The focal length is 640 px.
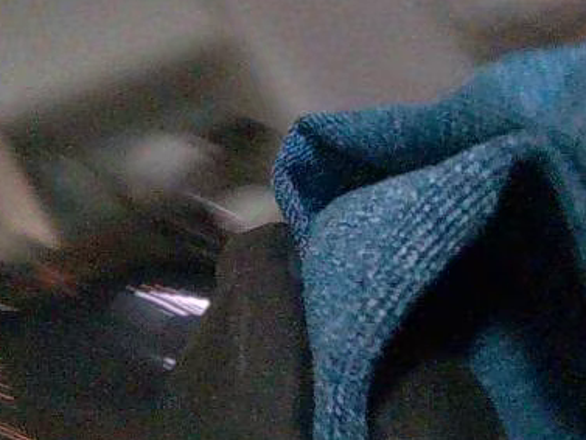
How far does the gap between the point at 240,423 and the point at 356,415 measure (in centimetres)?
1.1

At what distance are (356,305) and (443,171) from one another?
0.054ft

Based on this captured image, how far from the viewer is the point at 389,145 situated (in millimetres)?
84

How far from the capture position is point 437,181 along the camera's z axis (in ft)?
0.216

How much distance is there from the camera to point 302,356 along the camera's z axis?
0.204 ft

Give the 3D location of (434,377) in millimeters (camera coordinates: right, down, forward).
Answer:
(14, 15, 63)

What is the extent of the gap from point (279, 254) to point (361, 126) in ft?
0.083

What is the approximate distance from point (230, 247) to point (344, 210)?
0.049ft

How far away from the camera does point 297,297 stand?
67 mm

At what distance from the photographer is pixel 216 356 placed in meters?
0.064

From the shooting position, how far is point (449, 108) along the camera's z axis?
0.267ft

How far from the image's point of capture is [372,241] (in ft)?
0.215

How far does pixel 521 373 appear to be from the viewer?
0.258ft

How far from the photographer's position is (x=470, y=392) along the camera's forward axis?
0.064 m

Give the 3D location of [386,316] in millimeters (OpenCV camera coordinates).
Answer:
(9, 9, 62)

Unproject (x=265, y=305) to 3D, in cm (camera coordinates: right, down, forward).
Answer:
(-0.3, 0.9, 6.6)

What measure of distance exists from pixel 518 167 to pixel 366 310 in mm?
21
